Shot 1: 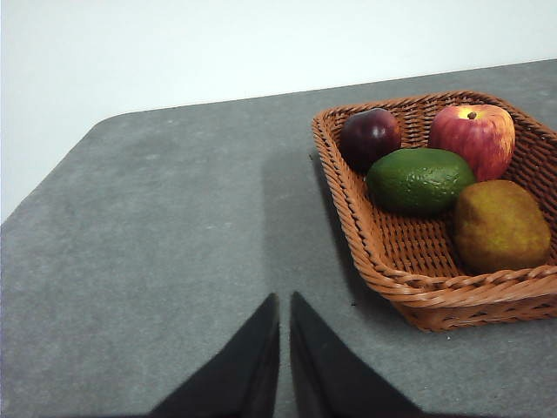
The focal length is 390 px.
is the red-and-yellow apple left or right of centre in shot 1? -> right
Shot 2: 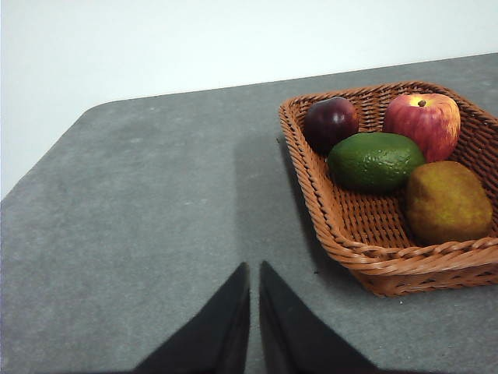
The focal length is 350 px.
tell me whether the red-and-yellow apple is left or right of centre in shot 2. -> right
